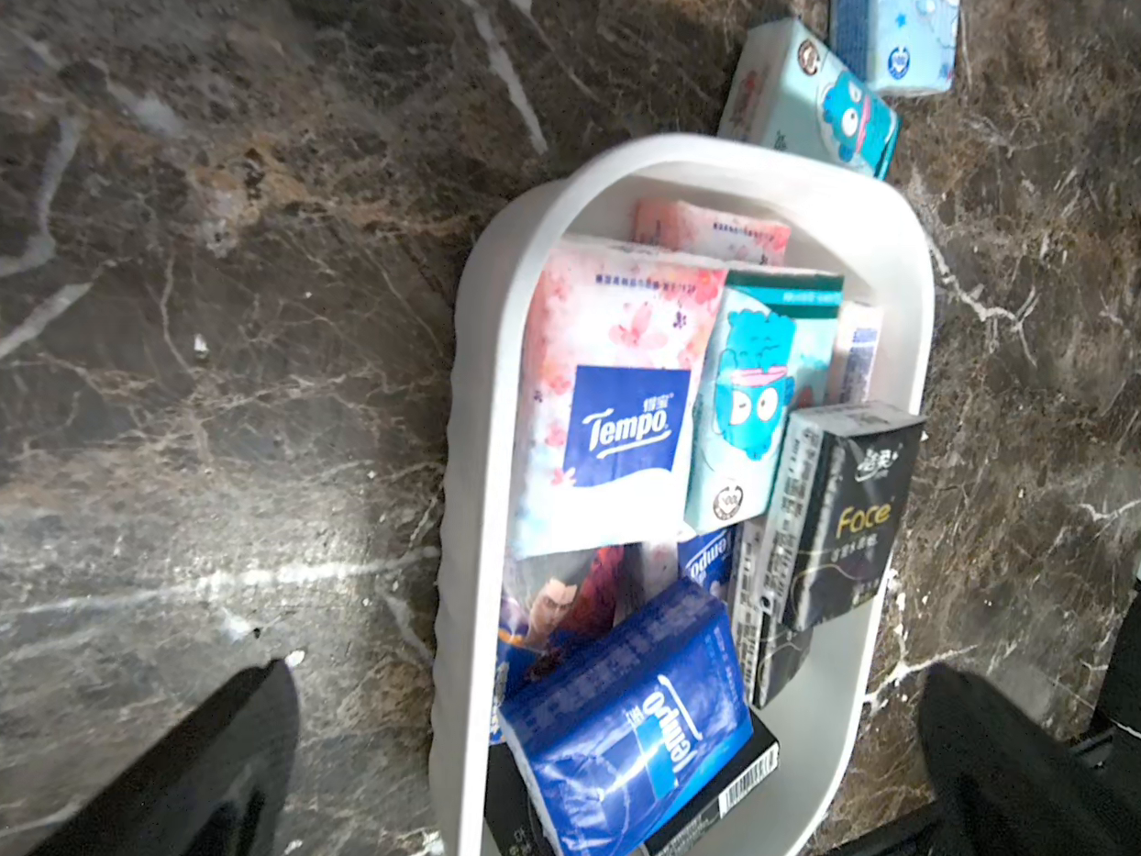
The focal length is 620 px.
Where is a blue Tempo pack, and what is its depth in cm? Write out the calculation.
Pixel: (622, 735)
Endpoints: (536, 800), (736, 660)
Size in the image = √((736 - 536)² + (800 - 660)²) = 244 px
Physical size ≈ 7.0 cm
Distance from the camera = focal length · physical size / size in the image = 620 · 7.0 / 244 = 17.8 cm
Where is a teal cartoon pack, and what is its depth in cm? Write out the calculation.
Pixel: (769, 352)
Endpoints: (741, 519), (783, 269)
Size in the image = √((783 - 741)² + (519 - 269)²) = 254 px
Physical size ≈ 7.1 cm
Distance from the camera = focal length · physical size / size in the image = 620 · 7.1 / 254 = 17.3 cm
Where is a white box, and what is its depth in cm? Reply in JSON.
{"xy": [854, 226], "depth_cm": 20.3}
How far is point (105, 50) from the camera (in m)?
0.135
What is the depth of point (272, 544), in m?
0.175
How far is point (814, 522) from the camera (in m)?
0.184
